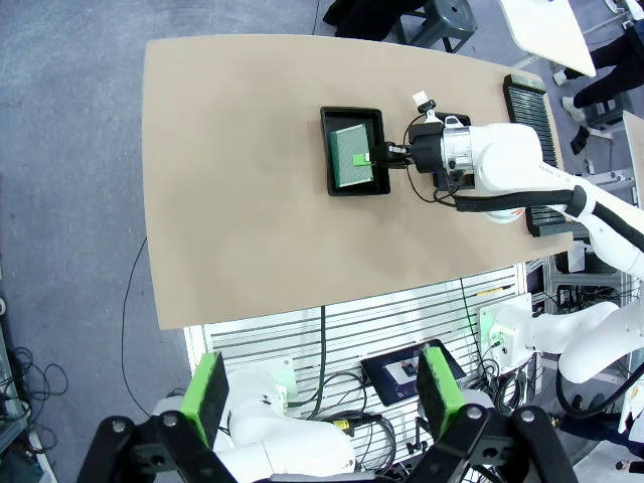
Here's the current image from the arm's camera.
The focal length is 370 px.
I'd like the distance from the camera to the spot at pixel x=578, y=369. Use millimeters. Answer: about 671 millimeters
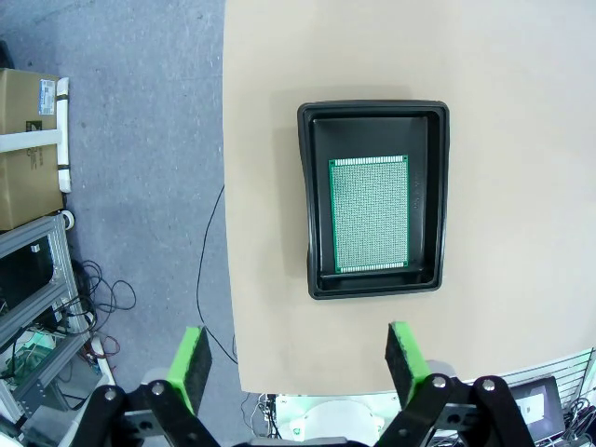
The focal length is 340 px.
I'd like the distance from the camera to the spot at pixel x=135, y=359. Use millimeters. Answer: about 1472 millimeters
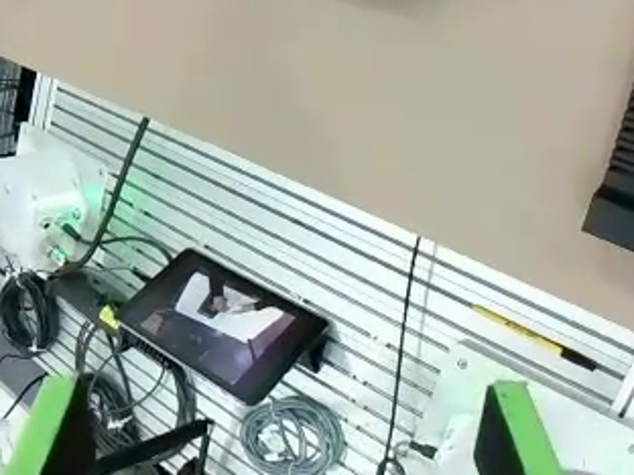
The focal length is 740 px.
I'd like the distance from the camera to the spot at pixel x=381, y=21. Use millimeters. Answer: about 647 millimeters
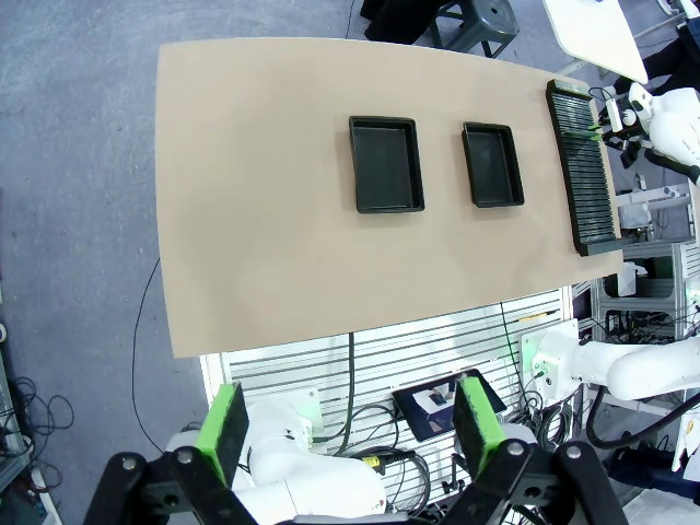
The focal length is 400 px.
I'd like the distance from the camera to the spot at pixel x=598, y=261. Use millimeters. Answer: about 956 millimeters
